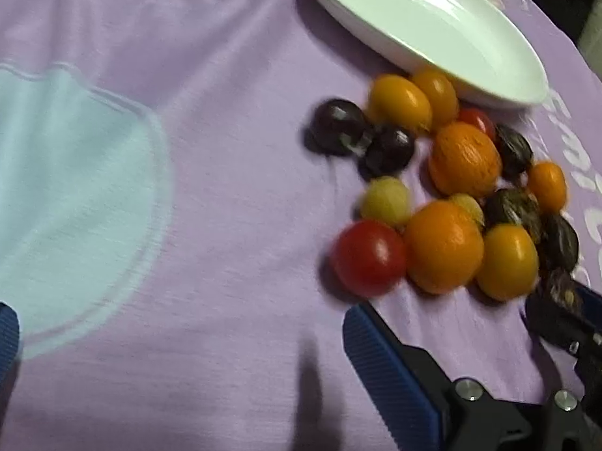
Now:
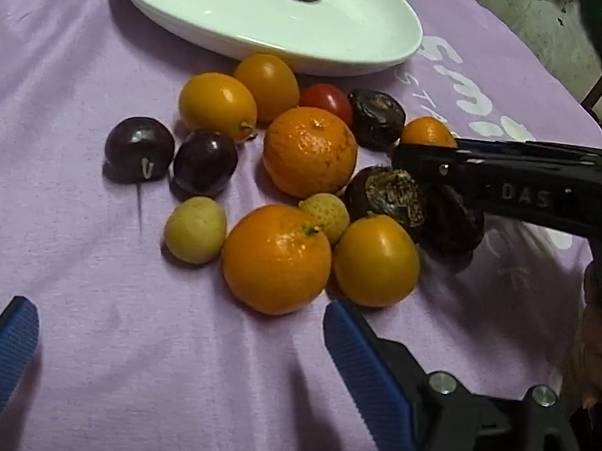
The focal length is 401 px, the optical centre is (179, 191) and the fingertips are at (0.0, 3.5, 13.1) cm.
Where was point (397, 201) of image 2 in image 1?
[524, 217]
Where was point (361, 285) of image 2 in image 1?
[495, 279]
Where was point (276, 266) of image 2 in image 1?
[451, 248]
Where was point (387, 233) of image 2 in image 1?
[520, 239]
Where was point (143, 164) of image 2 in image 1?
[343, 140]
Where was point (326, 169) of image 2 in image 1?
[481, 178]
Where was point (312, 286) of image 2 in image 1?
[469, 271]
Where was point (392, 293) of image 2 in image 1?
[515, 290]
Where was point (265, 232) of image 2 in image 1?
[447, 219]
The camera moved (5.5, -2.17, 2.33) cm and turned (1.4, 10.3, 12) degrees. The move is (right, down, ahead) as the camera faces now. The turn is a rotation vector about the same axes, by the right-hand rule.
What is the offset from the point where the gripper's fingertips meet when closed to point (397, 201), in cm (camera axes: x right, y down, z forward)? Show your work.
In image 1: (524, 217)
Lens distortion: too large to triangulate
Estimated depth ≈ 16.0 cm
Right of the camera ≈ 9.7 cm
Down from the camera ≈ 0.5 cm
From the fingertips = (right, down, depth) − fingertips = (9.7, 0.5, 16.0) − (0.0, 3.5, 13.1) = (9.7, -3.0, 2.9) cm
Between the fingers? no
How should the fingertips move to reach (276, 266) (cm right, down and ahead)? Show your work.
In image 1: (451, 248)
Lens distortion: too large to triangulate
Estimated depth ≈ 12.7 cm
Right of the camera ≈ 3.2 cm
Down from the camera ≈ 2.5 cm
From the fingertips = (right, down, depth) − fingertips = (3.2, 2.5, 12.7) − (0.0, 3.5, 13.1) = (3.2, -1.0, -0.4) cm
Between the fingers? maybe
